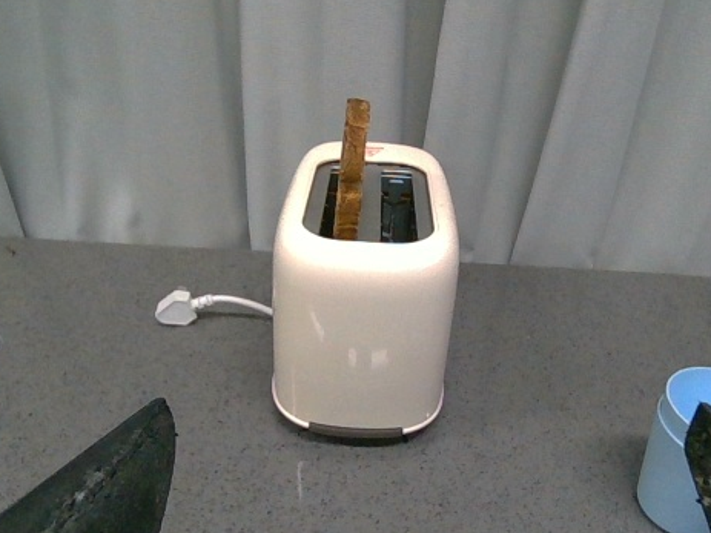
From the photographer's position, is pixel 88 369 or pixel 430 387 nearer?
pixel 430 387

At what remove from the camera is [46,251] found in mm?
714

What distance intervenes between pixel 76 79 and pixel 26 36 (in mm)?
57

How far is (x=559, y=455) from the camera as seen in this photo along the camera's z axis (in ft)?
1.511

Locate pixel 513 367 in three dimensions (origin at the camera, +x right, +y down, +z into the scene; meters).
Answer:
(0.146, 0.094, 0.556)

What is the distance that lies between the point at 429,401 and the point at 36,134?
1.725 feet

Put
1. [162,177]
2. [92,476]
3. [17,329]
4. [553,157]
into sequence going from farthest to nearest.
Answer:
1. [162,177]
2. [553,157]
3. [17,329]
4. [92,476]

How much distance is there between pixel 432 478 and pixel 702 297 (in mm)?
439

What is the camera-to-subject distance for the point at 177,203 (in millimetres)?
712

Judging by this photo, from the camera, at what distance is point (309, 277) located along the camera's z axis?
39.4cm

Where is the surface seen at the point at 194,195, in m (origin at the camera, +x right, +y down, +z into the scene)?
(-0.182, -0.079, 0.706)

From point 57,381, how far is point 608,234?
0.587 meters

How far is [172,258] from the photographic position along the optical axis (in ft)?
2.316

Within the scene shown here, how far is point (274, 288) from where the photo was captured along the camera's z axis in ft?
1.388

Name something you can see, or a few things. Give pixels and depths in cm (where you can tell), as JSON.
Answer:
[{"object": "cups", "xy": [670, 480]}, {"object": "toaster", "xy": [366, 311], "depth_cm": 39.9}]

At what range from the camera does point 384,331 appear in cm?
40.6

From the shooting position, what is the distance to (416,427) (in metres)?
0.460
